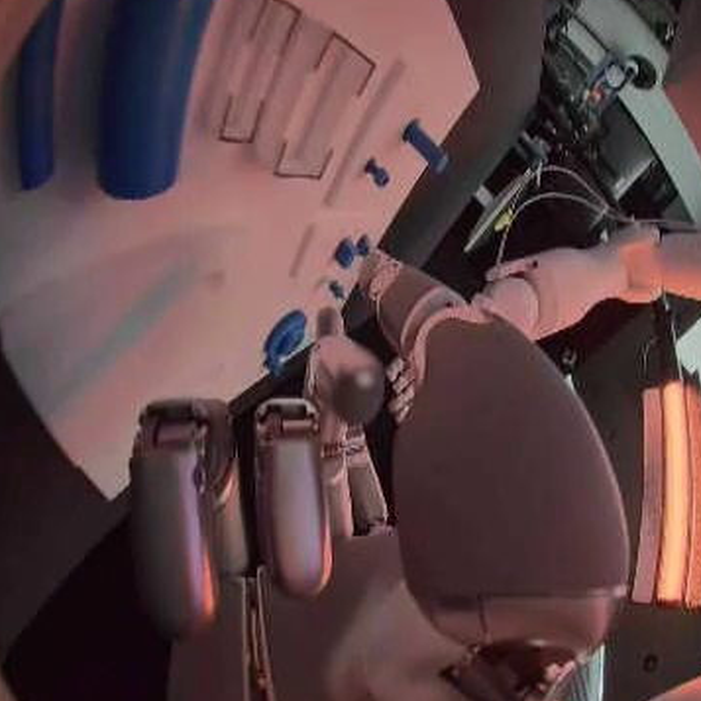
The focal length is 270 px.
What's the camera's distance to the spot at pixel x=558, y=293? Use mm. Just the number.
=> 308
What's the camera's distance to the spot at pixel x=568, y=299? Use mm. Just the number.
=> 306
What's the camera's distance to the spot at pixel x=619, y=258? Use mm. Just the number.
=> 285
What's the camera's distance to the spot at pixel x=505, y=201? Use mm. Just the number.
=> 1275
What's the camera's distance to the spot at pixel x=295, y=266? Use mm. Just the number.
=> 251
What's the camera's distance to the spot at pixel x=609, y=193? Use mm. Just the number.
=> 373
